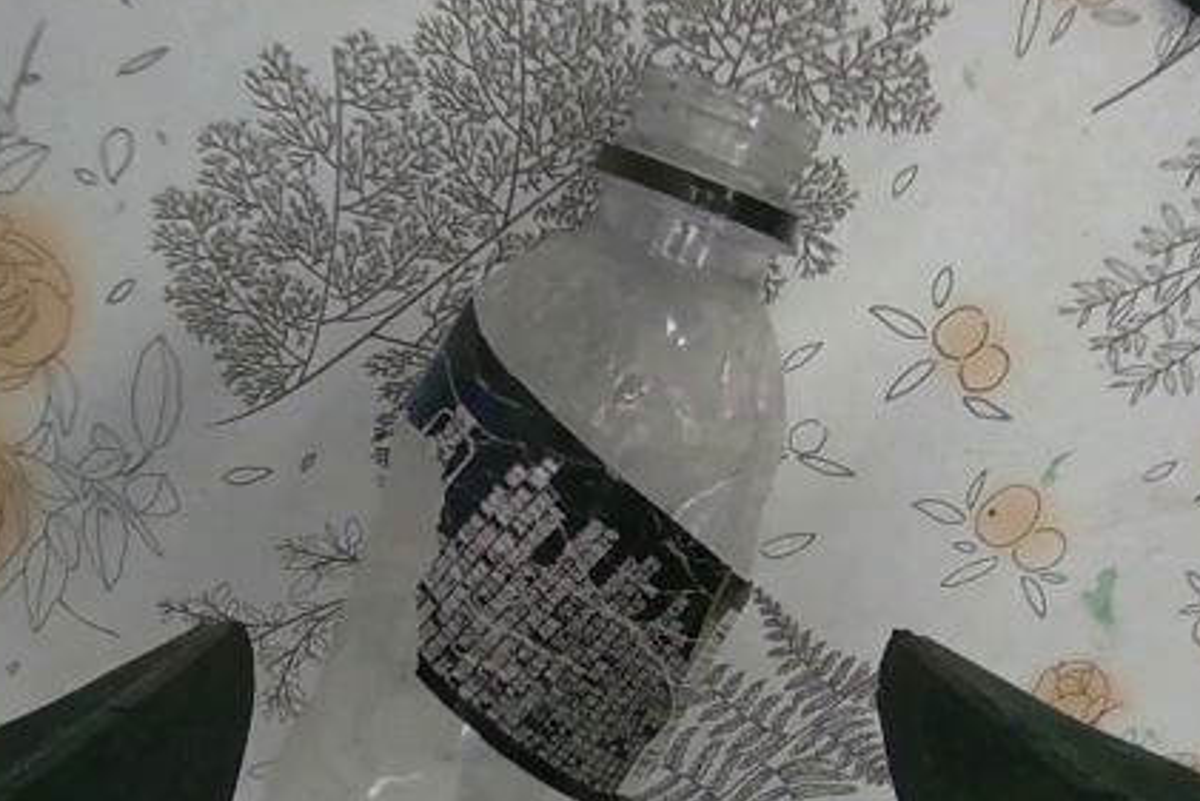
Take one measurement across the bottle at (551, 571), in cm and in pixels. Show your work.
Actual size ≈ 5.2 cm
Edges: (381, 510), (722, 633)
Size in pixels = √((722 - 381)² + (633 - 510)²) = 363 px
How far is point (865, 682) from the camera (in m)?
0.219
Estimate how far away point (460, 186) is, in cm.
18.2
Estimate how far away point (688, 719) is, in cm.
22.1
